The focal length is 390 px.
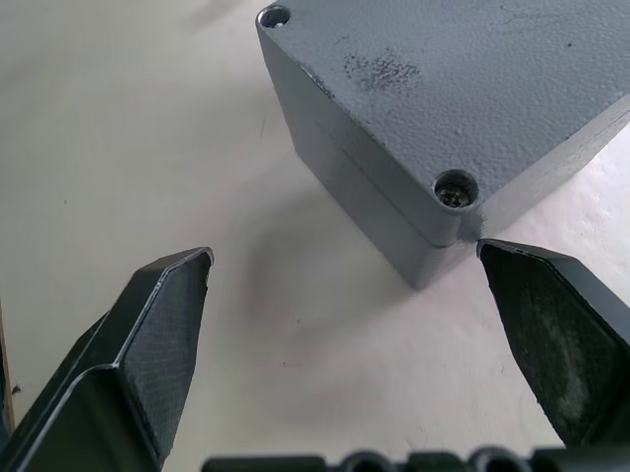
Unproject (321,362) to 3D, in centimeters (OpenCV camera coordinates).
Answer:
(0.2, 3.8, 11.3)

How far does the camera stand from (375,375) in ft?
0.362

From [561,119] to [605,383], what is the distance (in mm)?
48

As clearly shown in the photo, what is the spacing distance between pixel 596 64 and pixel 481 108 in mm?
25

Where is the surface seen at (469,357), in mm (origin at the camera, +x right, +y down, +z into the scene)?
(45, 36, 111)

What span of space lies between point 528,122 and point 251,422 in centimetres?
9.9

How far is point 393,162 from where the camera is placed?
0.250 ft

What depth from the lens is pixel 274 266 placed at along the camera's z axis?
0.124m

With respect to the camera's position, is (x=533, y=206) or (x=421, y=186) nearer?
(x=421, y=186)

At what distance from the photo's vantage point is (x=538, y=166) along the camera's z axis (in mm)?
77

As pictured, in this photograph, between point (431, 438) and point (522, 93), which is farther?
point (431, 438)

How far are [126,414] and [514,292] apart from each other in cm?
8.0

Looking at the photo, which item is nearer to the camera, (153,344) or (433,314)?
(153,344)

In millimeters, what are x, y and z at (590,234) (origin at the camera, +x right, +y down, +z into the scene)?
(86, 0, 119)

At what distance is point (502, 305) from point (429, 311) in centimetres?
2.9

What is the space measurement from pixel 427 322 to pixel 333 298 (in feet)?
0.096

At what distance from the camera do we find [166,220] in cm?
13.5

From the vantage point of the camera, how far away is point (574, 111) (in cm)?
7.4

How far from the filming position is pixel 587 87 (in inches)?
2.99

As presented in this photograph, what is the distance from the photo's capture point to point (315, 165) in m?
0.127

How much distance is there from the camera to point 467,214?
7.0 centimetres
